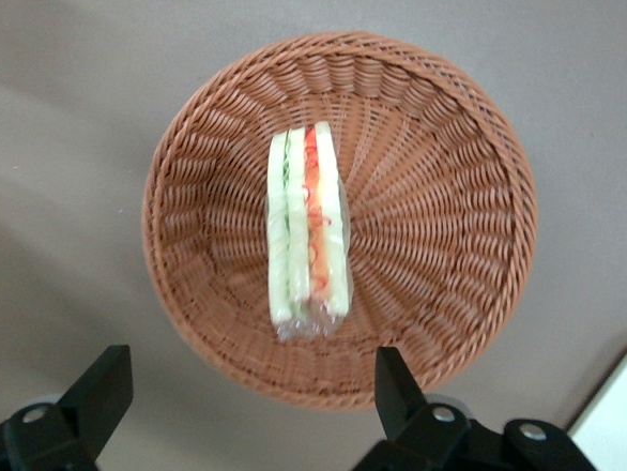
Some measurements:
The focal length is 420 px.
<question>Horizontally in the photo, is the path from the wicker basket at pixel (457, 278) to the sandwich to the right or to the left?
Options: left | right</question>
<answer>left</answer>
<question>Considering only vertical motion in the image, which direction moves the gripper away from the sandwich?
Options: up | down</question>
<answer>down</answer>
